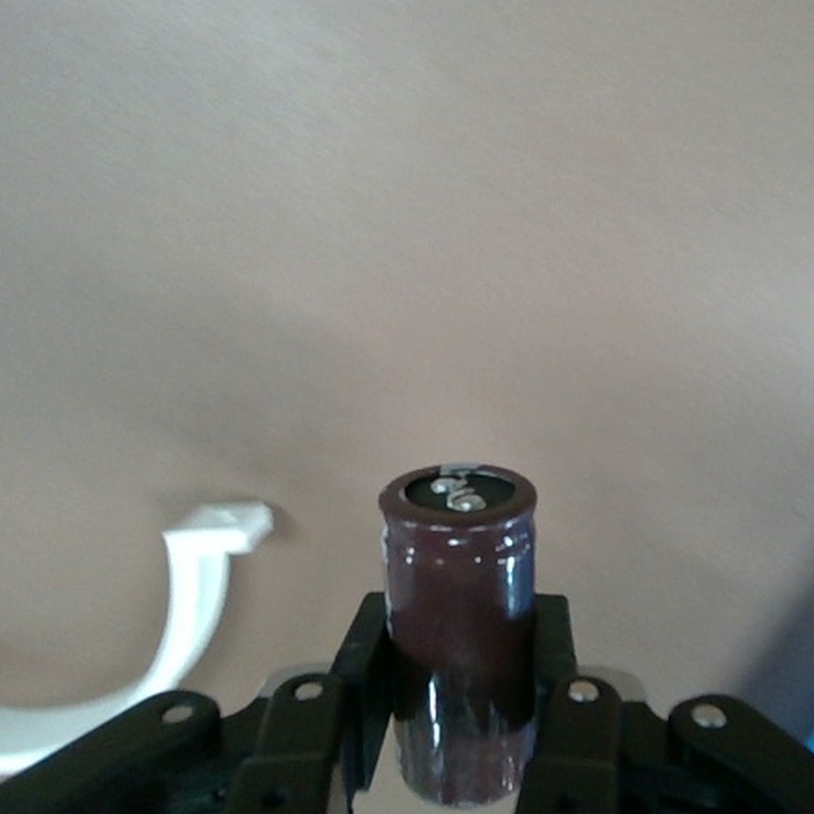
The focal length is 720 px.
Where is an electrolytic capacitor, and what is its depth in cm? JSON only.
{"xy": [457, 569], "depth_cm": 12.7}
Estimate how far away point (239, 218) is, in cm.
24.0
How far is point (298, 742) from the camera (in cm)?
10.1
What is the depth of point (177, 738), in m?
0.10
